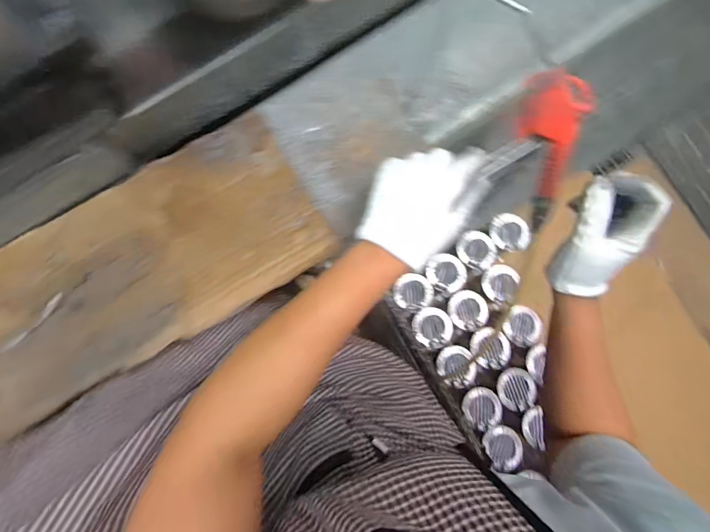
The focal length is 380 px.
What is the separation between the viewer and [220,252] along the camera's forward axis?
1.470ft

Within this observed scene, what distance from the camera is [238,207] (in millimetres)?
455

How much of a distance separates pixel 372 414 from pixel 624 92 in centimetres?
79.6

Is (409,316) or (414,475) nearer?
(414,475)

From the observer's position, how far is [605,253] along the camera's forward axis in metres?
0.34

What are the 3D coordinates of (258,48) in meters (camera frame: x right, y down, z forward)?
(-0.119, -0.268, 0.466)

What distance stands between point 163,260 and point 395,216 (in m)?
0.28

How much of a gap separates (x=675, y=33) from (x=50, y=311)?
100.0 centimetres

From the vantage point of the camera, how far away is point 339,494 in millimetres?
313

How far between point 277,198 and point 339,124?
0.13 metres

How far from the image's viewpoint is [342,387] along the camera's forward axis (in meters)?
0.52

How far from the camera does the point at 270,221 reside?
0.45 m

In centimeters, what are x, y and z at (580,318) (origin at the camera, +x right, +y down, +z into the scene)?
(23.3, 5.4, 39.1)

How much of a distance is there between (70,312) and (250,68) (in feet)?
1.20

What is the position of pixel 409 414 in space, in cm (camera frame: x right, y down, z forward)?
(7.4, 20.3, 51.9)

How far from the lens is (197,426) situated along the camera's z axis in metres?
0.27

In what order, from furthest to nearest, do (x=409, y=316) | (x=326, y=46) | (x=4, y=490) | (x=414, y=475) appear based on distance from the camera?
(x=409, y=316) → (x=326, y=46) → (x=4, y=490) → (x=414, y=475)

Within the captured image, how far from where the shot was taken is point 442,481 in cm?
30.5

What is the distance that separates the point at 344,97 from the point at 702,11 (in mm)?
582

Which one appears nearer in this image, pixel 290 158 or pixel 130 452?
pixel 130 452

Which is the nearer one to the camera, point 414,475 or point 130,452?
point 414,475

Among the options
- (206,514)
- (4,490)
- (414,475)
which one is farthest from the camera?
(4,490)

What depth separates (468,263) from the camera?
0.90 meters
